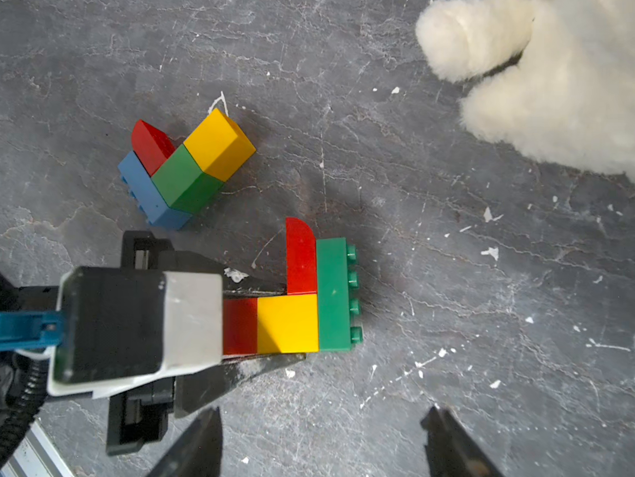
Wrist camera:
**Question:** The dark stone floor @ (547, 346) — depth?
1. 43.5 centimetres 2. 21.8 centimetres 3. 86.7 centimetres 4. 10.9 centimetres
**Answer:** 2

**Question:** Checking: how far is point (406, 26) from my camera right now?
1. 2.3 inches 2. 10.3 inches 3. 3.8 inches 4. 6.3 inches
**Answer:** 2

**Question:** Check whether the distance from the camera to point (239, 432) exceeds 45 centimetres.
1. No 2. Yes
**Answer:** 1

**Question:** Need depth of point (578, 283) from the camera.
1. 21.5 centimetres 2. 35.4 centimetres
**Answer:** 1

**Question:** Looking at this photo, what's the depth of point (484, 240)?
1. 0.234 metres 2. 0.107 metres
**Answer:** 1

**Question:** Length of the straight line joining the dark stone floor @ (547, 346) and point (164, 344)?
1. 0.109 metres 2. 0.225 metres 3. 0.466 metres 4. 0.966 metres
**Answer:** 2

